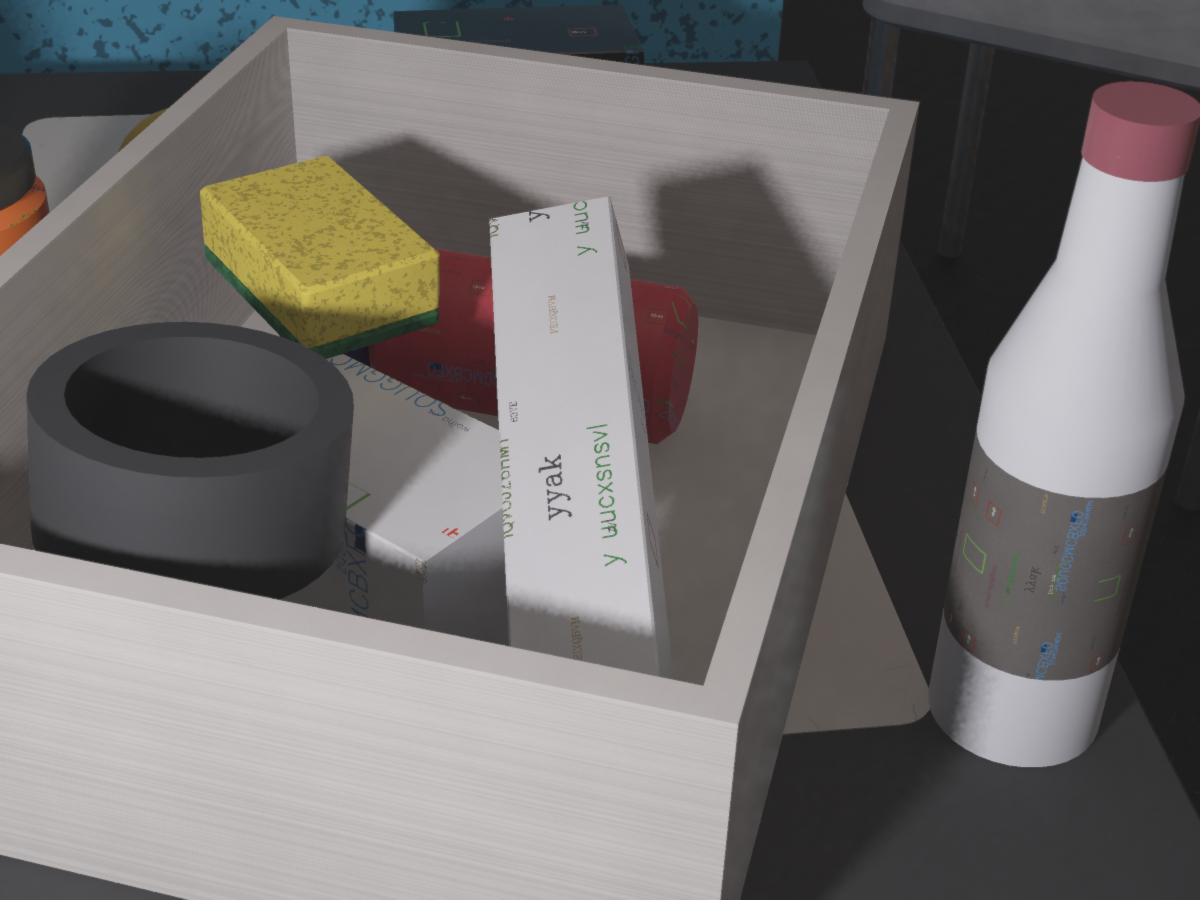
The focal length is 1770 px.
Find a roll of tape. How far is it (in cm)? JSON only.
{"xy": [192, 412], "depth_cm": 58.8}
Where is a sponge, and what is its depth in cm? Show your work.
Pixel: (320, 257)
Opposite edges: (264, 319), (372, 195)
Span in the image = √((372 − 264)² + (319 − 195)²) = 164 px
Real span ≈ 6.6 cm
Distance from the camera = focal length × real span / span in the image = 1770 × 6.6 / 164 = 71.2 cm
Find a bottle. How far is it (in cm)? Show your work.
Pixel: (1070, 453)
Opposite edges: (982, 398), (1171, 447)
Span in the image = √((1171 − 982)² + (447 − 398)²) = 195 px
Real span ≈ 5.9 cm
Distance from the camera = focal length × real span / span in the image = 1770 × 5.9 / 195 = 53.6 cm
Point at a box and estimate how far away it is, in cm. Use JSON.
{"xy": [575, 443], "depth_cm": 56.7}
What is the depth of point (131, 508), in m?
0.507
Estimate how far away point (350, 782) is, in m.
0.499
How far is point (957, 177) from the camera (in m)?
2.135
